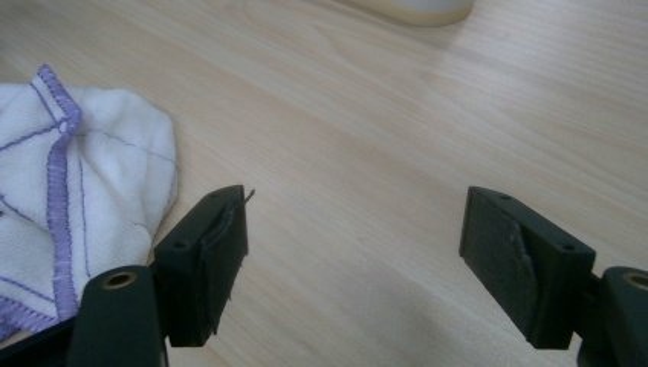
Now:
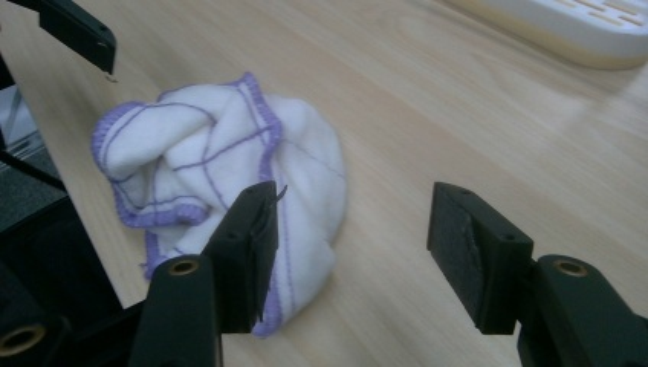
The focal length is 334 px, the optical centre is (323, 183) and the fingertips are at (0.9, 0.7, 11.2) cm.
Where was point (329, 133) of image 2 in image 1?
[157, 119]
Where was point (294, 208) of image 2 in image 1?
[94, 196]
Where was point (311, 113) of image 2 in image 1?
[130, 101]
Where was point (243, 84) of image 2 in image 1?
[37, 78]
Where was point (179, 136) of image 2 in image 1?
out of view
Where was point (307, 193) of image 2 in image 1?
[116, 180]
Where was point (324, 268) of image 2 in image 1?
[132, 252]
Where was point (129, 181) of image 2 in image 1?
out of view
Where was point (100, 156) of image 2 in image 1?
out of view
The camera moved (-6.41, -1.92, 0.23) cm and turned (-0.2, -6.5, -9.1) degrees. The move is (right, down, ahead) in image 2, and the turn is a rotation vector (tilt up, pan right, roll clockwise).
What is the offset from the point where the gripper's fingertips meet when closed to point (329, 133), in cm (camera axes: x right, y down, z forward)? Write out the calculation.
In image 1: (157, 119)
Lens distortion: small
Corrected for the turn = (157, 119) rotated by (0.2, 6.5, 9.1) degrees = (213, 99)
Shift in x = 213 - 329 = -116 px
Pixels from centre = 213 - 323 = -110 px
Depth = (focal length · move right - pixels from centre · move ahead) / shift = (334 · (-6.41) - (-110) · 0.23) / (-116) = (-2140.94 - (-25.3)) / (-116) = -2115.64 / (-116) = 18.2 cm
Right of the camera = (x - centre x) · depth / focal length = (329 - 323) · 18.2 / 334 = 0.3 cm
Down from the camera = (y - centre y) · depth / focal length = (133 - 183) · 18.2 / 334 = -2.7 cm
Offset = (right, down, depth) - fingertips = (0.3, -2.7, 18.2) - (0.9, 0.7, 11.2) = (-0.6, -3.4, 7.0) cm
Would the fingertips close on that exact spot? no
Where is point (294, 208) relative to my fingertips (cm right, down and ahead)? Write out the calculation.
In image 1: (94, 196)
Lens distortion: small
Corrected for the turn = (94, 196) rotated by (0.2, 6.5, 9.1) degrees = (147, 163)
Shift in x = 147 - 294 = -147 px
Pixels from centre = 147 - 323 = -176 px
Depth = (focal length · move right - pixels from centre · move ahead) / shift = (334 · (-6.41) - (-176) · 0.23) / (-147) = (-2140.94 - (-40.48)) / (-147) = -2100.46 / (-147) = 14.3 cm
Right of the camera = (x - centre x) · depth / focal length = (294 - 323) · 14.3 / 334 = -1.2 cm
Down from the camera = (y - centre y) · depth / focal length = (208 - 183) · 14.3 / 334 = 1.1 cm
Offset = (right, down, depth) - fingertips = (-1.2, 1.1, 14.3) - (0.9, 0.7, 11.2) = (-2.1, 0.4, 3.1) cm
Would the fingertips close on that exact spot? no
